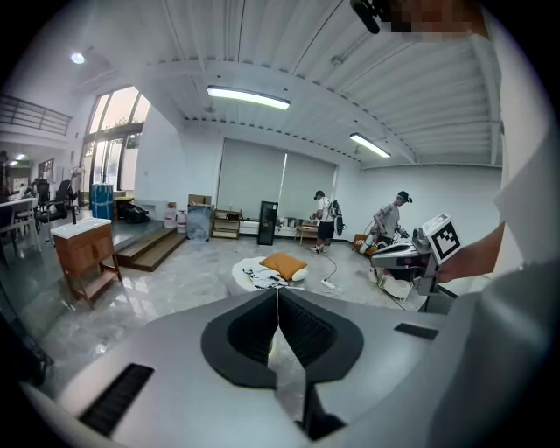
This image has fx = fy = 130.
Q: Between the spot at <285, 123> and the spot at <253, 187>, which is further from where the shot was taken?
A: spot at <253, 187>
Q: Between the spot at <319, 268> and the spot at <283, 242>, which is further from where the shot was taken?
A: spot at <283, 242>
Q: Between the spot at <344, 167> and the spot at <162, 212>, which is further from where the shot was taken?
A: spot at <344, 167>
Q: Tell me the distance from the camera to the spot at <230, 200>. (Unit: cm) A rough figure will do. Just the number.
A: 348
Q: Distance between the spot at <162, 212> and the spot at <253, 187> please
(Unit: cm) A rough figure will do. Just the number.
A: 248
